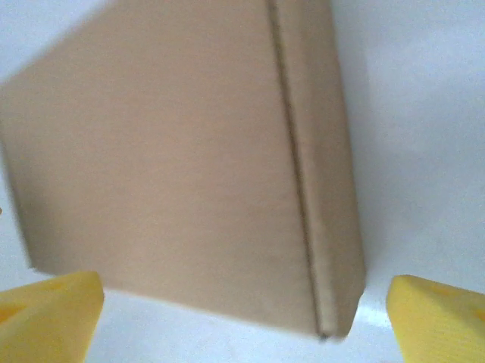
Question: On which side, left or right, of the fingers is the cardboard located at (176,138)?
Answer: My answer: left.

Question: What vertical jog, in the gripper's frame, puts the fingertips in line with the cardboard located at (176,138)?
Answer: Move the gripper 2.8 cm up.

